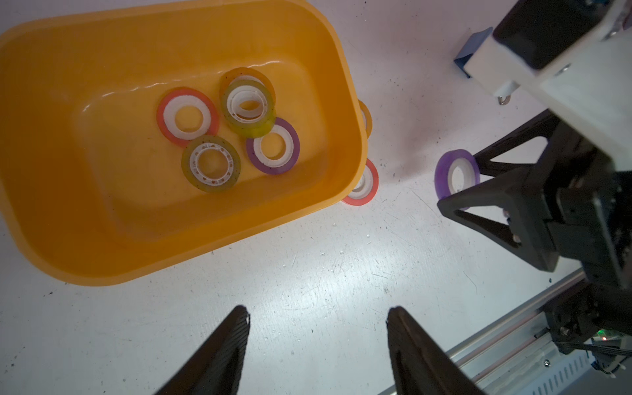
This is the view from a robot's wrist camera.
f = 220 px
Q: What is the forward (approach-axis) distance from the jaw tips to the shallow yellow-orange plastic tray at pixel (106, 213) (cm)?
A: Approximately 10.6 cm
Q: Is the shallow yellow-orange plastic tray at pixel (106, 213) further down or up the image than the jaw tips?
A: Up
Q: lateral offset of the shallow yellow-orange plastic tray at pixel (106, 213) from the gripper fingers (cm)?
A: Left: 18.7 cm
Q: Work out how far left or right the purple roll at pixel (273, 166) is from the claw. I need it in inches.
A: Left: 1.7 in
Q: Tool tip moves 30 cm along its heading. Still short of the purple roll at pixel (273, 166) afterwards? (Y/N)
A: N
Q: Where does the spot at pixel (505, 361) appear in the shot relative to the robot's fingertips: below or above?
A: Below
